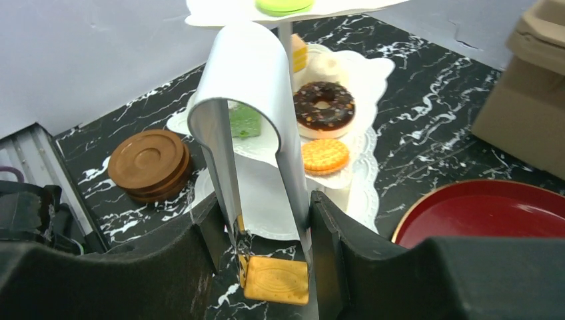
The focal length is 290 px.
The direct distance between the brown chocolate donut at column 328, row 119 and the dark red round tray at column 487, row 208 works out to 10.4 inches.
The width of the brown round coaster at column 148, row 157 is 4.2 inches.
